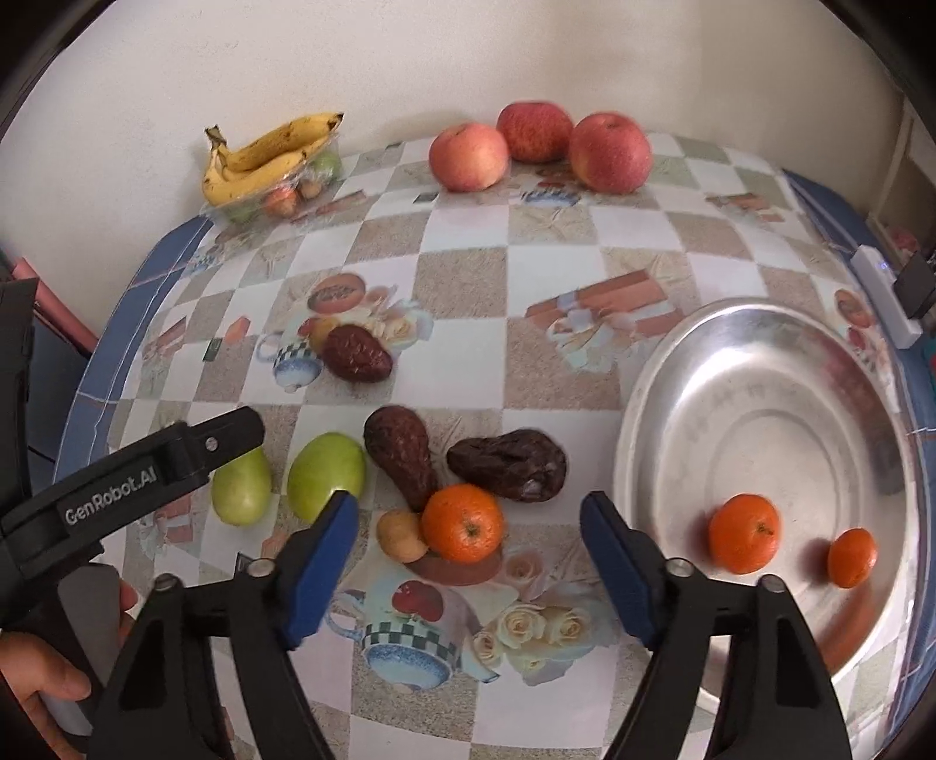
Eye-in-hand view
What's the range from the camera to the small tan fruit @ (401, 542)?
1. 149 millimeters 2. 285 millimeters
1. 149 millimeters
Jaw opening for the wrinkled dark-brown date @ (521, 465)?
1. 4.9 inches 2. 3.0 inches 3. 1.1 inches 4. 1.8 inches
3. 1.1 inches
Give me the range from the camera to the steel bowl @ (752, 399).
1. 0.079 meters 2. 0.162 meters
2. 0.162 meters
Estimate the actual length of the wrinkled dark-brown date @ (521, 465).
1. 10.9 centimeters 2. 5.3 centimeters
2. 5.3 centimeters
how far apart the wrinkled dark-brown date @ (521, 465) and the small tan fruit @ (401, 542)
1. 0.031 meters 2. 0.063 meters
2. 0.063 meters
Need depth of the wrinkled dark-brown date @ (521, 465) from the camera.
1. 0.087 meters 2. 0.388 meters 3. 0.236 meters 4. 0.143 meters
4. 0.143 meters
